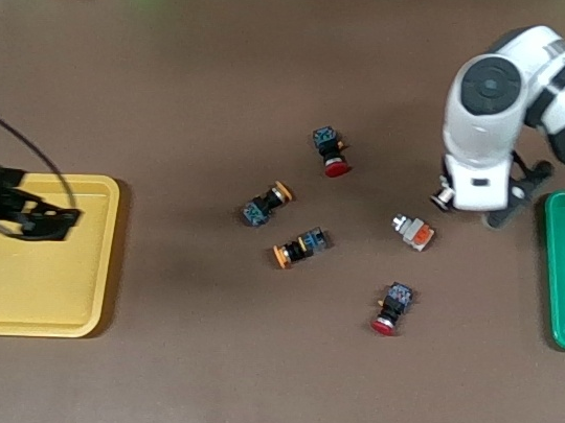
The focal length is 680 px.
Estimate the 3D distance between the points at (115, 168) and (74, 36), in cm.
28.4
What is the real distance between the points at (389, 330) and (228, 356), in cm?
25.0
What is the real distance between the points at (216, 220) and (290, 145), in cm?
17.9
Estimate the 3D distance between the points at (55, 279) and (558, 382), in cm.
79.6
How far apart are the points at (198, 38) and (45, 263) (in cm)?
46.9
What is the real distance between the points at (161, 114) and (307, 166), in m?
0.275
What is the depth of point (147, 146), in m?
1.164
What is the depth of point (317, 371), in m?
1.029
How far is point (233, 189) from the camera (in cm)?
113.8
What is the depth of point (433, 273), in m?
1.081
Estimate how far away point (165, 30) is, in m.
1.243
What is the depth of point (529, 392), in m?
1.016
